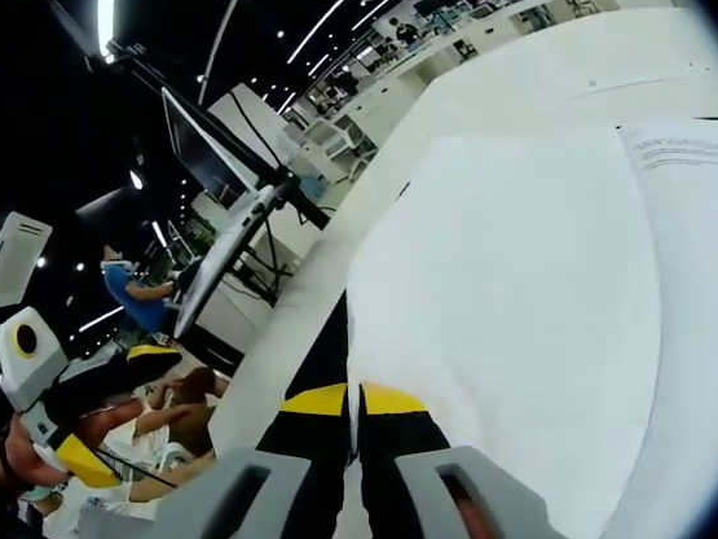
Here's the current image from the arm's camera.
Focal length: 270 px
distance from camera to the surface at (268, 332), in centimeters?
About 39.7 cm.

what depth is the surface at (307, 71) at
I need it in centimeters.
About 445.1 cm.

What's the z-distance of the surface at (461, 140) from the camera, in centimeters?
About 33.8 cm.

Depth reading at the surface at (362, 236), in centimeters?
About 37.0 cm.

